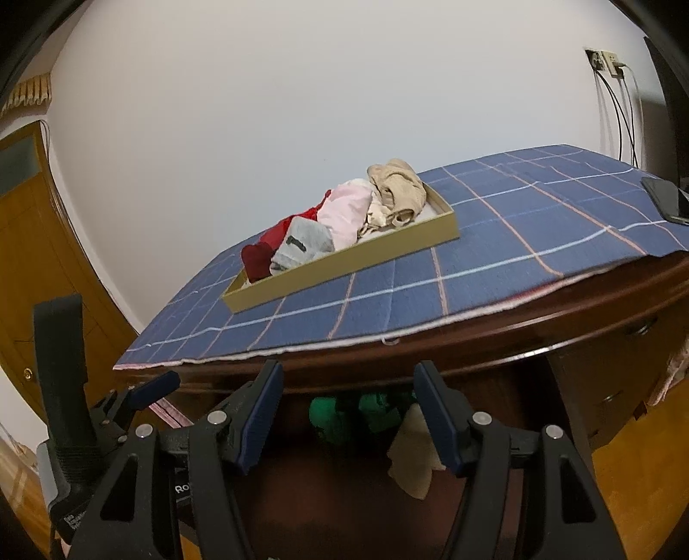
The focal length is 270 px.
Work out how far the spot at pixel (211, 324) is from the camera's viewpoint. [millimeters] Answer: roughly 353 millimeters
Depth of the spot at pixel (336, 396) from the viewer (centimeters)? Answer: roughly 30.0 centimeters
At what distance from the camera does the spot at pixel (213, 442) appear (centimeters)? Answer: roughly 6.2 centimeters
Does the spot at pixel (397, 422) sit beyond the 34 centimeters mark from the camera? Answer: no
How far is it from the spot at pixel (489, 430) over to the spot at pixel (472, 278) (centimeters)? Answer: roughly 15.6 centimeters
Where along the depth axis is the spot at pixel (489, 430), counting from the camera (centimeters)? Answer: roughly 6.5 centimeters
